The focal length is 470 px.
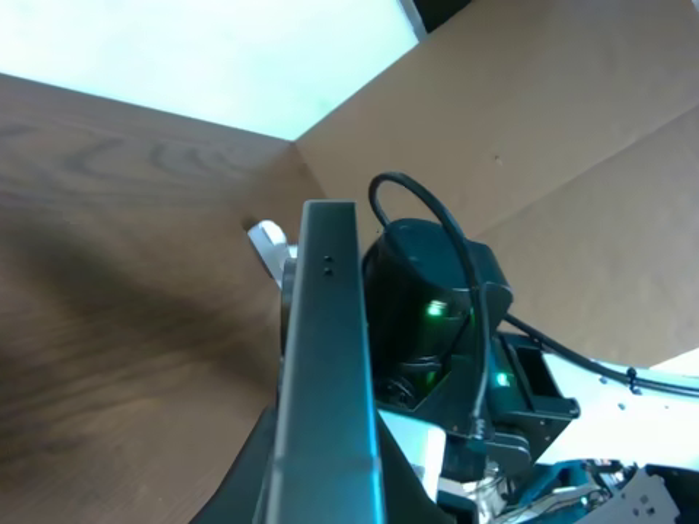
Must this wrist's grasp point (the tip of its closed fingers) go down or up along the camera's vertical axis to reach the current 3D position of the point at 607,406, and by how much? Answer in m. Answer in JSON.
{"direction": "down", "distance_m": 0.053}

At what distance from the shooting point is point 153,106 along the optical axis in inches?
26.58

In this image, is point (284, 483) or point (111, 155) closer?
point (284, 483)

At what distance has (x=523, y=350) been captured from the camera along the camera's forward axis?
29.8 centimetres

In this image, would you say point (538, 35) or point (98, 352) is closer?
point (98, 352)

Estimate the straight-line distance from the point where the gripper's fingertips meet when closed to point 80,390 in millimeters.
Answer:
337

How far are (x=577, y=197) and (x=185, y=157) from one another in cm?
75.8

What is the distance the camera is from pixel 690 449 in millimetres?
301

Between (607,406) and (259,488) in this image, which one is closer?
(259,488)

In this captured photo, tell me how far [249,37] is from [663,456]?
2.162 ft

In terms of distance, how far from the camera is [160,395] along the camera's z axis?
420mm

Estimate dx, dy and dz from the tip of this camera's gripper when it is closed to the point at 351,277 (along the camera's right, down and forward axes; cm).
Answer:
(0.4, -3.1, 0.3)

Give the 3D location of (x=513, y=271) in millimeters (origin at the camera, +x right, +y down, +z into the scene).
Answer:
(350, 20, 1023)

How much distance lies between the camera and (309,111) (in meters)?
1.052

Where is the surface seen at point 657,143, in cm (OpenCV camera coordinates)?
(58.7, -22.7, 91.2)

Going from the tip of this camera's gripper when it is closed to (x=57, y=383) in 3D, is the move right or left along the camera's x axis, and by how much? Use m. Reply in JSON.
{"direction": "left", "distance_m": 0.214}

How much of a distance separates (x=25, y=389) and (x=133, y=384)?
90mm

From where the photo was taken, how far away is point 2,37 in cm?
42.3

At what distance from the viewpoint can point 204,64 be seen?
25.82 inches

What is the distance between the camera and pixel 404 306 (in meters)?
0.216

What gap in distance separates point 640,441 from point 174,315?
416mm

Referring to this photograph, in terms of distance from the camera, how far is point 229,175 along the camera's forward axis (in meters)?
0.771

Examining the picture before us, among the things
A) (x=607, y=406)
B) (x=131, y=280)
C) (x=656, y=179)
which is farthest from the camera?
(x=656, y=179)

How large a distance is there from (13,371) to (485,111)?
950mm

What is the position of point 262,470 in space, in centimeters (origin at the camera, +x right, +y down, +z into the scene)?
(-1.3, 3.1, 7.0)

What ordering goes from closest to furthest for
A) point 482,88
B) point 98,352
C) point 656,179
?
1. point 98,352
2. point 656,179
3. point 482,88

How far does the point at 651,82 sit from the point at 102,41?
0.933 metres
